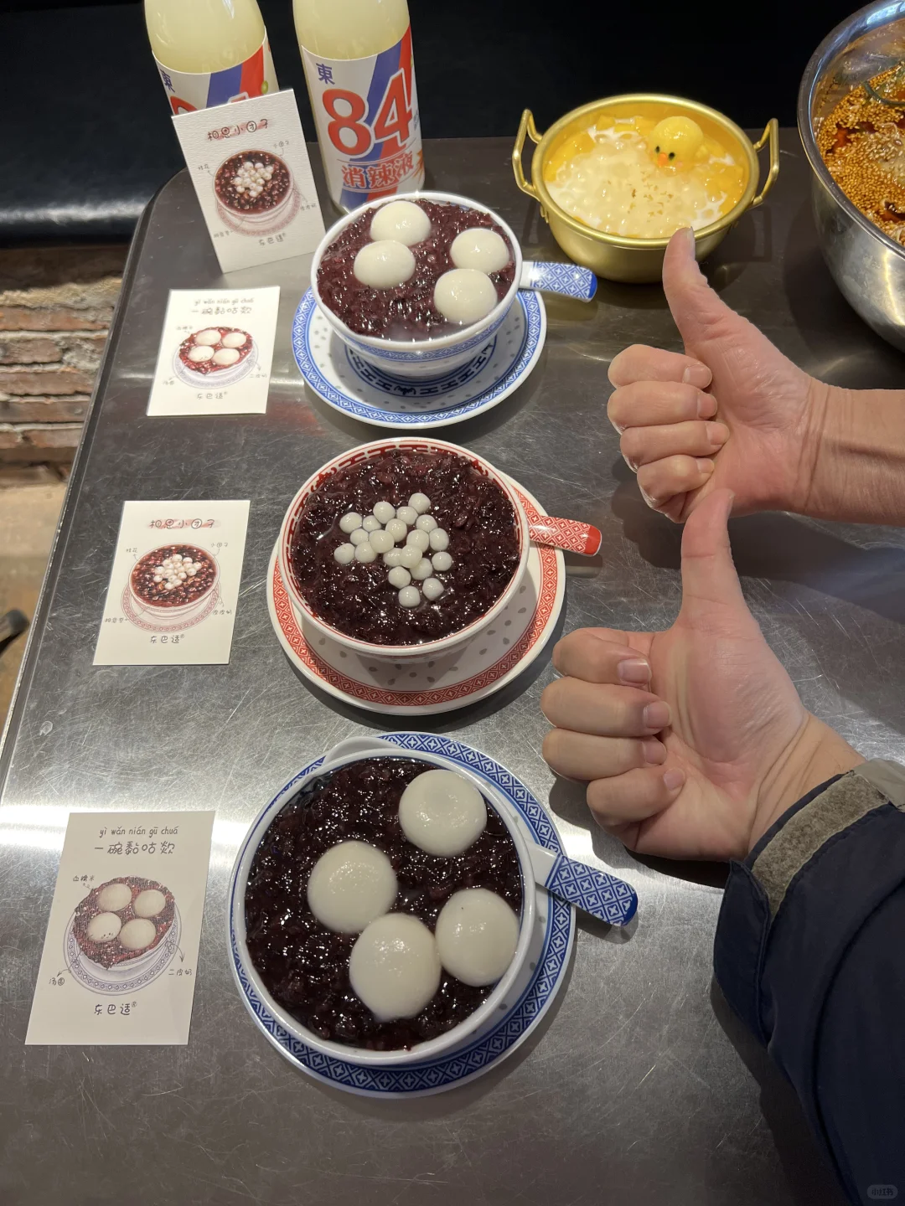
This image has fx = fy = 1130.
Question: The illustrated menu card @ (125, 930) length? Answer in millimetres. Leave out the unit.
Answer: 111

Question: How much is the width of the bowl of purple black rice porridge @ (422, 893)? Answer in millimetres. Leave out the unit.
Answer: 126

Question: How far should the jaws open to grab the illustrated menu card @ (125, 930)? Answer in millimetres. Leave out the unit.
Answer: 70

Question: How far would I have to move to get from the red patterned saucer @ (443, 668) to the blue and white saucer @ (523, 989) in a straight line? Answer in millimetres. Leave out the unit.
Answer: 155

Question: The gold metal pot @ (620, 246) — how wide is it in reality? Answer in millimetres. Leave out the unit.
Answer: 147

